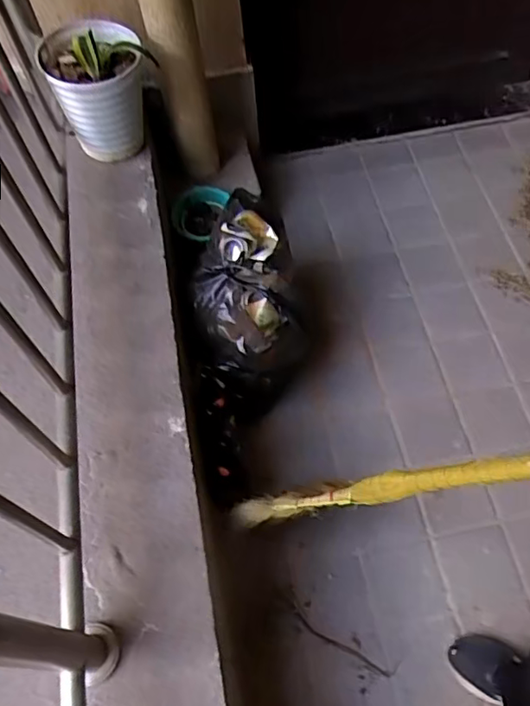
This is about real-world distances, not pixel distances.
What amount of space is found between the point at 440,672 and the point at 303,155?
60.35 inches

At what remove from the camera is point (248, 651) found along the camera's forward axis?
1142 mm

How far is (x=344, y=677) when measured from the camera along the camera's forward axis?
1098 millimetres

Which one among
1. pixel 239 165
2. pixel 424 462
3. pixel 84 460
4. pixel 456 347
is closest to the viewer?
pixel 84 460

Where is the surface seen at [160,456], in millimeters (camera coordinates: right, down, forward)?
(-182, 182, 1015)

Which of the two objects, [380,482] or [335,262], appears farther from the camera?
[335,262]

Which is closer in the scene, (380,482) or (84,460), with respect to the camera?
(380,482)

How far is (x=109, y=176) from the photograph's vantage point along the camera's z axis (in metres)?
1.357

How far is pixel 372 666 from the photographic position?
1100mm

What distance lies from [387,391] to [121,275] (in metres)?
0.674

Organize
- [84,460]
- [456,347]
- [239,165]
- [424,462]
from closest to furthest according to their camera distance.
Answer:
[84,460] → [424,462] → [456,347] → [239,165]

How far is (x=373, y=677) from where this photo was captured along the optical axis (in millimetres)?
1090

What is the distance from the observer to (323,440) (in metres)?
1.343

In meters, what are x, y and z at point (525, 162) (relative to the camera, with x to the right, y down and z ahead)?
(0.854, -0.625, 1.908)

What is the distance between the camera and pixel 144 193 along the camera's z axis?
4.408 feet

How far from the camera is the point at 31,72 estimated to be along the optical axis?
3.955ft

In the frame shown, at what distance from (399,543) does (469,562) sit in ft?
0.496

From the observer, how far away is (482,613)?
3.724 ft

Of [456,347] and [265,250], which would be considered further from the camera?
[456,347]

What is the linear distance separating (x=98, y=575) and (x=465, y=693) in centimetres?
72.2

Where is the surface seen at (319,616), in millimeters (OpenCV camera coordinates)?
(111, 537, 1150)

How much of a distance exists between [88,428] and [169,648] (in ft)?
1.355

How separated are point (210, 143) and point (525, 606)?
1332mm
